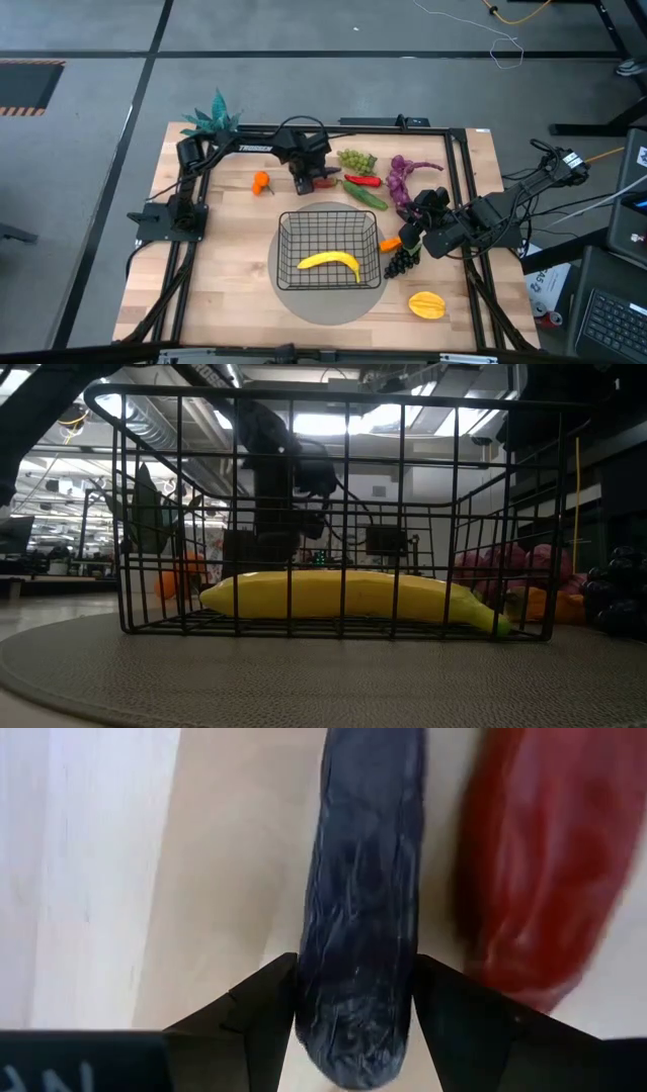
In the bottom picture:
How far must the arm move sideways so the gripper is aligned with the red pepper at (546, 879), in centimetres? Right: 5.7 cm.
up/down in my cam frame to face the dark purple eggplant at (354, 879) Up.
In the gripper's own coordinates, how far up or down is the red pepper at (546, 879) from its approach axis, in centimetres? Up: 3.1 cm.
